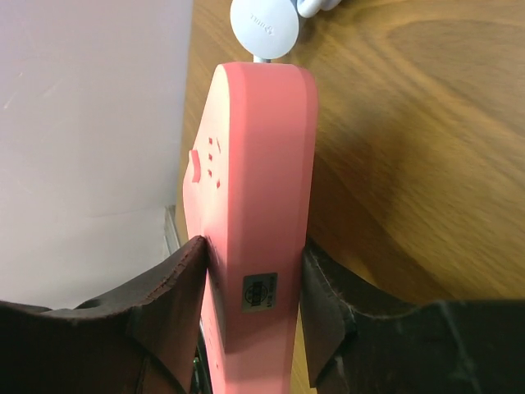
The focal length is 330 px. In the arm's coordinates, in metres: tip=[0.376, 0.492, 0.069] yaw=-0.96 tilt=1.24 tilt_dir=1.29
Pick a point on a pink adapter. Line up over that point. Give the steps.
Pink adapter: at (258, 164)
Where the gripper would land: (325, 233)
Error right in the image: about 0.042 m, after correcting for the viewing angle (in raw pixels, the point is left of the landing spot)
Error up in the image: about 0.032 m
Image right, in the arm's axes = (cos(yaw), sin(yaw)) = (cos(-0.96), sin(-0.96)) = (0.574, -0.819)
Image up, in the arm's axes = (-sin(yaw), cos(yaw)) = (0.819, 0.574)
Move = error right * image right + error up * image up = 0.042 * (0.574, -0.819) + 0.032 * (0.819, 0.574) = (0.050, -0.016) m
Target = tip + move = (0.376, 0.492) + (0.050, -0.016) = (0.426, 0.476) m
Length of the move = sqrt(0.050^2 + (-0.016)^2) = 0.052 m
Lined up to begin with (within 0.02 m)? 0.052 >= 0.02, so no
